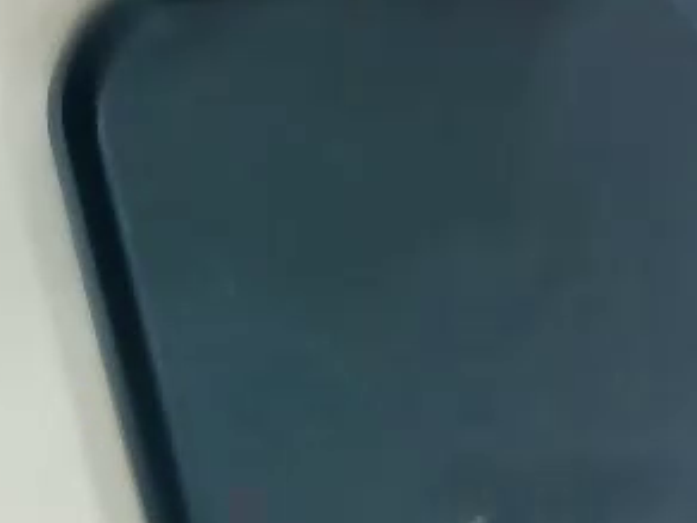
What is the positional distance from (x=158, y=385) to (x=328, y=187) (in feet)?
0.264

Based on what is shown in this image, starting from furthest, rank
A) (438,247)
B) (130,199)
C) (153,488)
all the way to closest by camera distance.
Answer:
(438,247) → (130,199) → (153,488)

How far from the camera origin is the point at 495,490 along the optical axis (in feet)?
0.873

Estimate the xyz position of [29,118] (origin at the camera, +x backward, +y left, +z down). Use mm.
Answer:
(-253, 97, -46)

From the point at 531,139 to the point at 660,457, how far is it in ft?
0.383

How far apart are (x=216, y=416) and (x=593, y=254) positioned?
5.44 inches

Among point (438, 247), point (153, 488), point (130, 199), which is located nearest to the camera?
point (153, 488)

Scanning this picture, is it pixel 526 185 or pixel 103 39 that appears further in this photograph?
pixel 526 185

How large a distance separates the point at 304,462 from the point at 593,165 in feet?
0.469

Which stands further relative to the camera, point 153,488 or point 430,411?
point 430,411

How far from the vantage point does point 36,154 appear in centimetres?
25.2

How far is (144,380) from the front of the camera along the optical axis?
24.1 centimetres

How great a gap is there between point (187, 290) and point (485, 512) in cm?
11.6

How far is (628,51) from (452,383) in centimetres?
14.4

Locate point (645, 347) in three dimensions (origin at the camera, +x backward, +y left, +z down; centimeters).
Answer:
(-28.9, -10.4, 2.7)

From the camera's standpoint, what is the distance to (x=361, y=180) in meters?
0.273

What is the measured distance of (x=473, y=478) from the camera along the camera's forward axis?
265 mm

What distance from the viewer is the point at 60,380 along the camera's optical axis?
24.1cm

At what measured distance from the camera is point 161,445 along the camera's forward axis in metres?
0.238

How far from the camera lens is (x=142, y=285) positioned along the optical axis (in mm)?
249

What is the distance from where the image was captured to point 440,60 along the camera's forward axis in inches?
11.35

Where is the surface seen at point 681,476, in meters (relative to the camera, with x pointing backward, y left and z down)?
(-0.285, -0.120, 0.072)

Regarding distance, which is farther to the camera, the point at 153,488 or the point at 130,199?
the point at 130,199
